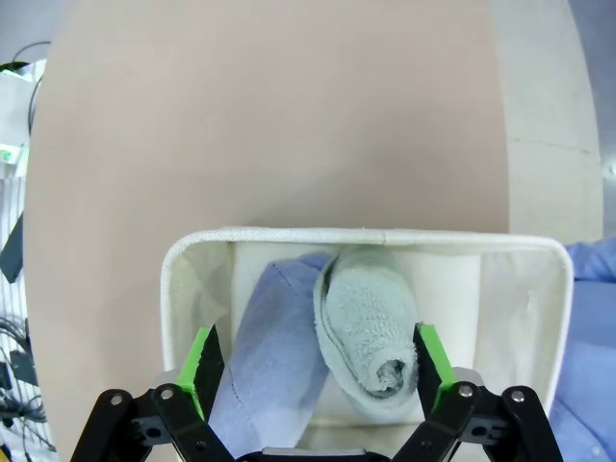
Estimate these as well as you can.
Q1. How far is the light blue cone towel at 274,360 from where the picture was taken? (in inches) No need to be exact.
A1. ~10 inches

Q2. Measure the straight-line distance from the spot at pixel 383,24 to the light blue cone towel at 274,360. (in inches) No need to be exact.
A2. ~14 inches

Q3. the depth at the spot at pixel 30,78? (in inches) No need to be exact.
A3. ~18 inches

Q4. How much further away from here is the spot at pixel 428,144 than the spot at pixel 108,399? (in inches) No need to be exact.
A4. ~10 inches

Q5. Quick sanity check: the spot at pixel 383,24 more than 18 inches out from the camera? Answer yes or no.
A5. no

Q6. Tell me the distance between the camera and the spot at pixel 397,171. (in inches) No need to be exact.
A6. ~13 inches

